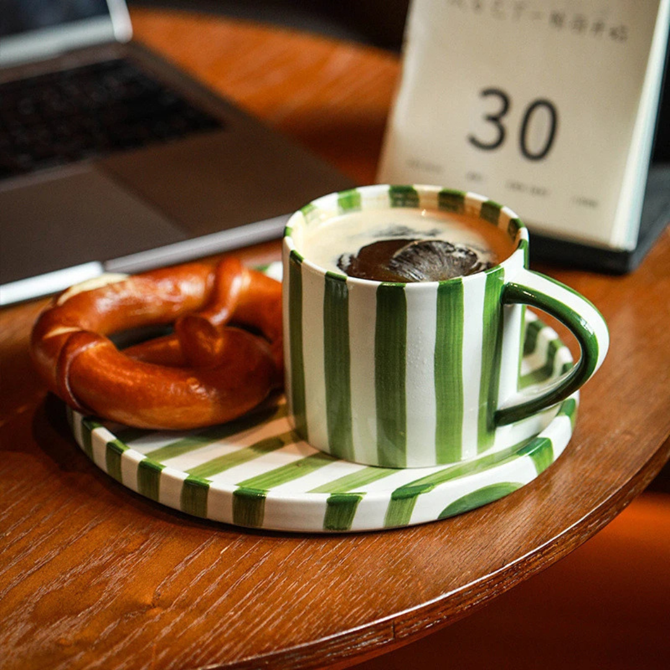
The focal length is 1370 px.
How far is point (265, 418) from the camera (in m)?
0.535
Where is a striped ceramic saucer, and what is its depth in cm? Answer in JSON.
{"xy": [317, 479], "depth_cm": 49.5}
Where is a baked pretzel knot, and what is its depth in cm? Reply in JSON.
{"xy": [172, 360], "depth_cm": 54.4}
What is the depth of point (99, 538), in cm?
48.8
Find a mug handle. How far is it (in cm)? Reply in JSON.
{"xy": [569, 317], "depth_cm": 47.1}
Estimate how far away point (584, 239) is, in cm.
64.7
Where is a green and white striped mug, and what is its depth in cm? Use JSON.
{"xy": [419, 343], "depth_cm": 47.7}
